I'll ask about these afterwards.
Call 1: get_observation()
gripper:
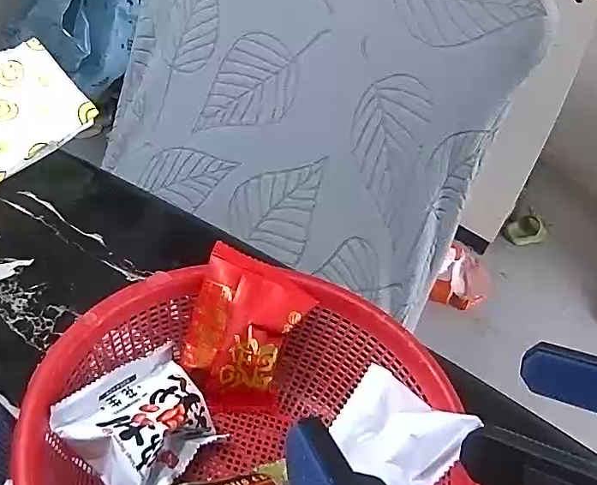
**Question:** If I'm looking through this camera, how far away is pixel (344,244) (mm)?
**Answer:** 536 mm

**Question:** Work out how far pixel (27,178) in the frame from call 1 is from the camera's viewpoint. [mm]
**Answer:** 335 mm

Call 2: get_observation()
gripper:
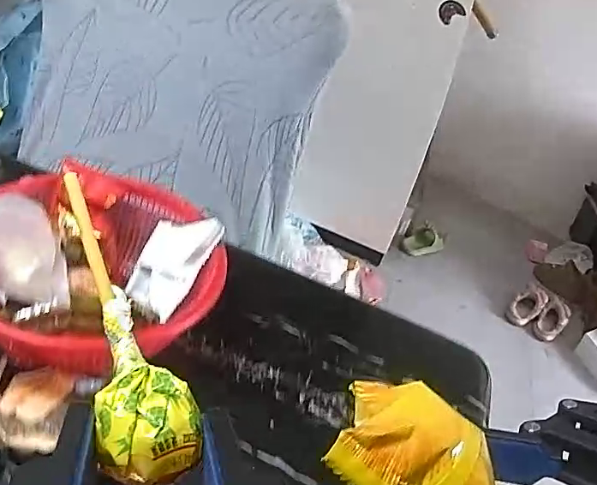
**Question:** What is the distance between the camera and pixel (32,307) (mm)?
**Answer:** 235 mm

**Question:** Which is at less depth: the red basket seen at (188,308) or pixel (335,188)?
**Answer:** the red basket seen at (188,308)

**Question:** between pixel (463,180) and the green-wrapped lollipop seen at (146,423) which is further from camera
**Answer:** pixel (463,180)

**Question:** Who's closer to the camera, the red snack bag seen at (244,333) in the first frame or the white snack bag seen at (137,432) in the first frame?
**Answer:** the white snack bag

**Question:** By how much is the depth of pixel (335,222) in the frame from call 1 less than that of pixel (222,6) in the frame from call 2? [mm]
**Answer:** 116 mm

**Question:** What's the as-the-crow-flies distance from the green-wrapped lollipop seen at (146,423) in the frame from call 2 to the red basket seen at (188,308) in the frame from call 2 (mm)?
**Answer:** 183 mm

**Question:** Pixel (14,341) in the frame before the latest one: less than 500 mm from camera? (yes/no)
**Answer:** yes

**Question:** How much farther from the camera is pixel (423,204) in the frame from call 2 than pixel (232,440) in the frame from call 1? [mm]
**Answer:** 2214 mm

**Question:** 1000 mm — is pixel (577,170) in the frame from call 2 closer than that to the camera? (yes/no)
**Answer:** no

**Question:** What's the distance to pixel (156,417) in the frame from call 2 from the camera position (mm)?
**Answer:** 101 mm

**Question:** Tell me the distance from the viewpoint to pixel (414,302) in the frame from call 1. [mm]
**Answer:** 549 mm

